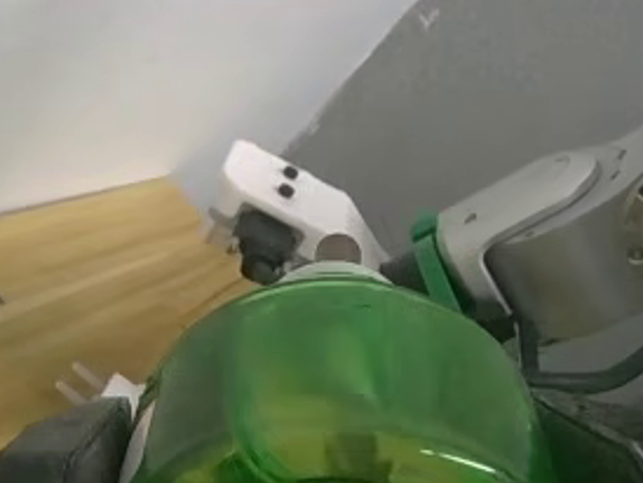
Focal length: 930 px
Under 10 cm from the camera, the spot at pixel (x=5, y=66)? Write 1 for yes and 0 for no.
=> 0
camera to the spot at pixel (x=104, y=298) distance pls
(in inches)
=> Depth: 18.5 in.
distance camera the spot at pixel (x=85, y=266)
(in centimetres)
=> Looks like 48.2 cm.
